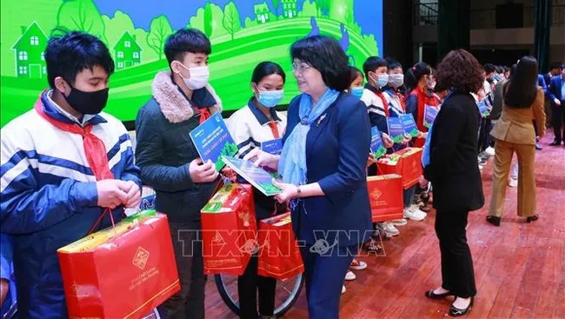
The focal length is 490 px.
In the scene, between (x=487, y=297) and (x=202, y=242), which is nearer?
(x=202, y=242)

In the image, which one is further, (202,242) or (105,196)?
(202,242)

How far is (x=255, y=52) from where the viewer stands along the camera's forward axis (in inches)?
155

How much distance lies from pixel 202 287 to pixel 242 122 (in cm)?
79

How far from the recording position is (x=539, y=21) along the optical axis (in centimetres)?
1112

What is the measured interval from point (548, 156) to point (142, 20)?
22.5 ft

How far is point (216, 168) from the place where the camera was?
184 cm

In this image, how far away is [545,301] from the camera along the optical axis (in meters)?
2.83

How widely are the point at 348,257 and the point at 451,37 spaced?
32.4ft

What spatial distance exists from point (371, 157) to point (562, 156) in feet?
19.4

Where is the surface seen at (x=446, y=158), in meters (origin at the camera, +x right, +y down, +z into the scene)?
(0.84, 0.00, 2.47)

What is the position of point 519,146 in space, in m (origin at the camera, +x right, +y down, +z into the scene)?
(2.01, -0.11, 4.11)

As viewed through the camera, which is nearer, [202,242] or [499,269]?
[202,242]

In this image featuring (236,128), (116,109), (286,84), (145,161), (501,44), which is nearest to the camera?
(145,161)

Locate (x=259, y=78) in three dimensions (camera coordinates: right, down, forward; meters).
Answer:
(-0.11, -0.40, 2.40)

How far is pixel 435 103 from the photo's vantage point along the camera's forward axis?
4.50 metres

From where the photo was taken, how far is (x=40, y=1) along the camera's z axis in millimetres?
2318

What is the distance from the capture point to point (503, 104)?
418 cm

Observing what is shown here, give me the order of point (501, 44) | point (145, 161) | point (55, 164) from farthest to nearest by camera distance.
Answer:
point (501, 44) → point (145, 161) → point (55, 164)

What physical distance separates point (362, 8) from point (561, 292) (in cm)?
347

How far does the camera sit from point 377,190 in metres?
2.81

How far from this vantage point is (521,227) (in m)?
4.23

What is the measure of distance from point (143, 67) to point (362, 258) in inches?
79.2
